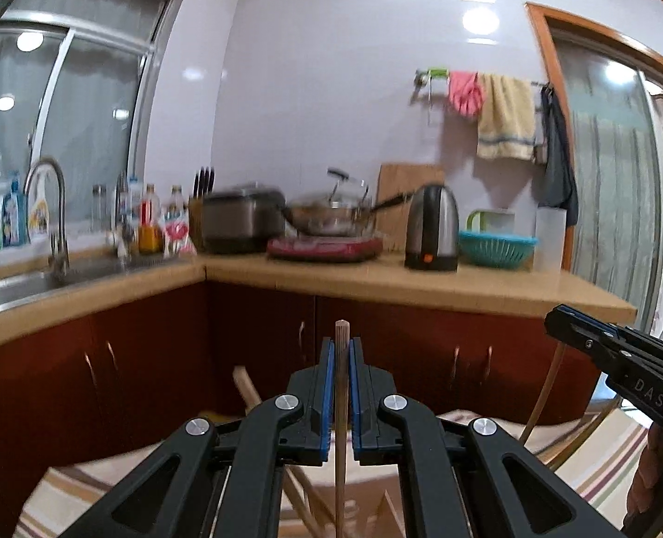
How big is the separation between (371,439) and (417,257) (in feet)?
2.22

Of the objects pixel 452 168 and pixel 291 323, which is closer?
pixel 291 323

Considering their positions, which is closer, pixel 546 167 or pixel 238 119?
pixel 546 167

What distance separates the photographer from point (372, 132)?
109.4 centimetres

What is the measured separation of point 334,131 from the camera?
1.15 m

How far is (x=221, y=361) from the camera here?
82.0cm

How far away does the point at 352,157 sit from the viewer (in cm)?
114.3

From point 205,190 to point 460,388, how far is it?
1.12 metres

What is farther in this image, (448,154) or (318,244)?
(448,154)

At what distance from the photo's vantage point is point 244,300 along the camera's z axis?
738 mm

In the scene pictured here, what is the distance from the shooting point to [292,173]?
1257 mm

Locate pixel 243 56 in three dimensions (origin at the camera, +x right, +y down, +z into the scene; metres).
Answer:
(-0.528, -1.241, 1.275)

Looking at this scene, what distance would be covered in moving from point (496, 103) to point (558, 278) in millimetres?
659

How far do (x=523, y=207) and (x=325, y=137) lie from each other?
2.888ft

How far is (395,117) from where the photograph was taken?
104.6 cm

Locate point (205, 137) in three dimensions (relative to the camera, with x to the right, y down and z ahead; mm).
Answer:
(-702, -730, 1365)

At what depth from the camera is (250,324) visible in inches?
29.32
